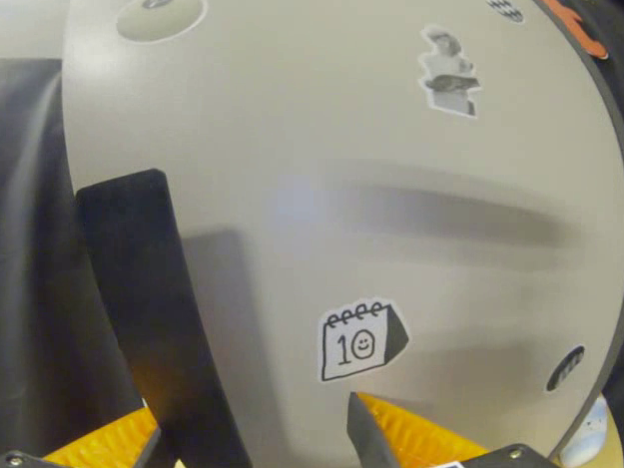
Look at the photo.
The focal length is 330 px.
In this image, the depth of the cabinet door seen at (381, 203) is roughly 10.6cm.
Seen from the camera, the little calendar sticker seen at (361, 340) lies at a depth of 11.1cm.
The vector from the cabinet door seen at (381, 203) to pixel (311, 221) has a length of 2.5cm.
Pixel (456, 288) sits 11.3cm from the camera.
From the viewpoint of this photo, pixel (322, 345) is 10.9cm away.
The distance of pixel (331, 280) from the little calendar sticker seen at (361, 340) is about 2.9cm.
